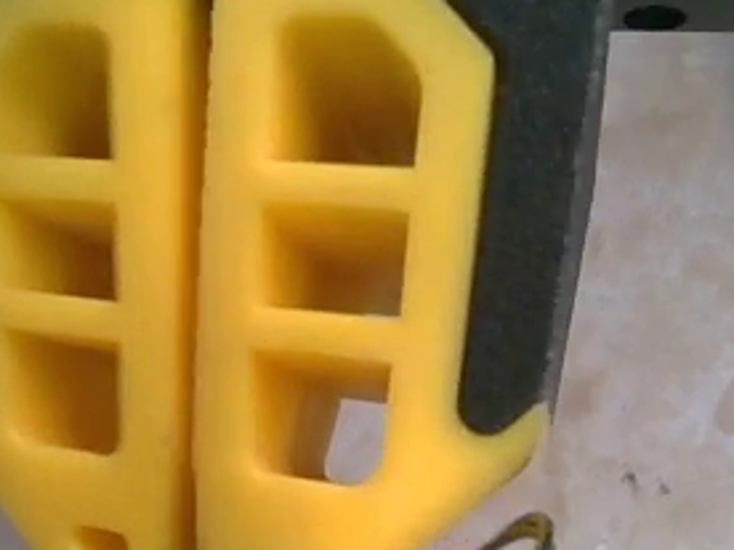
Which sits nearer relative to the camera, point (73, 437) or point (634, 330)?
point (73, 437)

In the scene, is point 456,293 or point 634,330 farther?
point 634,330

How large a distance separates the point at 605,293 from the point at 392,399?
1.778ft

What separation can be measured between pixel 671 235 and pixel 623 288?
4.0cm

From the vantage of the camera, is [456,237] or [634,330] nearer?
[456,237]

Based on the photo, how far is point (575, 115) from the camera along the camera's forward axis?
2.80 inches

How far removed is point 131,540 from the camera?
8.3cm

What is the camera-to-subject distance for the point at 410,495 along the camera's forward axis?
7.7 cm

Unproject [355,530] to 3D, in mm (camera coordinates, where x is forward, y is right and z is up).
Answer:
(78, -1, -19)

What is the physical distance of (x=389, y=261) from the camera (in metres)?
0.085

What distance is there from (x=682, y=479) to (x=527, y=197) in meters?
0.499

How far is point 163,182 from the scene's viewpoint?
7.7 cm

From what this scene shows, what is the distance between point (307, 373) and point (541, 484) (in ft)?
1.621

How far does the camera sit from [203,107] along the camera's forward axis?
0.080m

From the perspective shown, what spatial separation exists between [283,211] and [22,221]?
0.022 m

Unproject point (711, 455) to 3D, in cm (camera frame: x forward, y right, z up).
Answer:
(54.0, 16.7, -9.0)

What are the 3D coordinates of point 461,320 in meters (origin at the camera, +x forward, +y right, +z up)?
(0.074, 0.006, -0.003)

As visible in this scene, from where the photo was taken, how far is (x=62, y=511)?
3.29 inches

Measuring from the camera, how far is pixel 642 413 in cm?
56.2

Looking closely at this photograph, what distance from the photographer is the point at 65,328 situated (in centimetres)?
8.1
